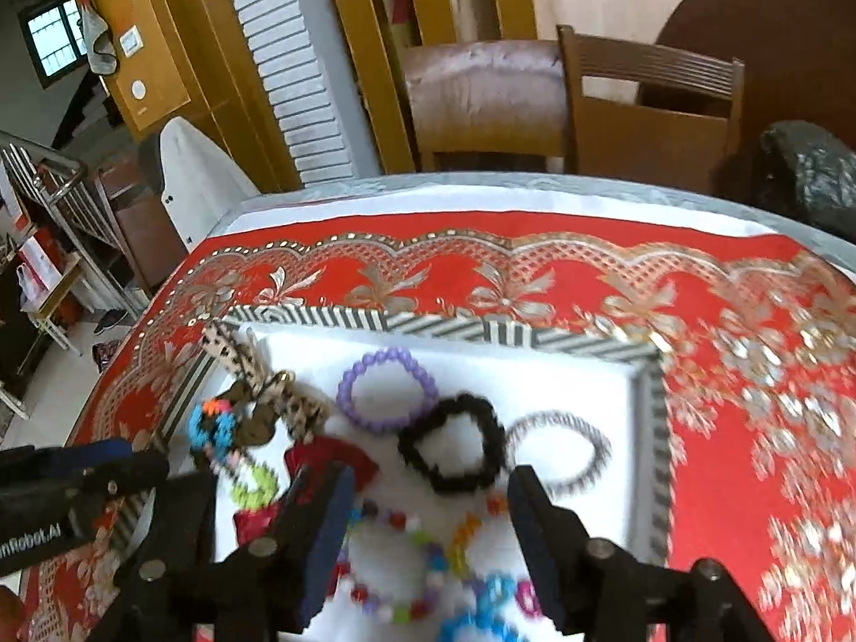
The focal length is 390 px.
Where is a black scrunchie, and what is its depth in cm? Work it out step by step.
Position in the image: (477, 407)
Endpoints: (423, 475), (497, 418)
Apparent size = sqrt((497 - 423)^2 + (475 - 418)^2) = 93 px
Physical size ≈ 5.6 cm
Distance = focal length * physical size / apparent size = 390 * 5.6 / 93 = 23.5 cm
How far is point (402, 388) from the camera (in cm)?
26.0
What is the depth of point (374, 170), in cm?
107.2
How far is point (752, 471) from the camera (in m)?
0.178
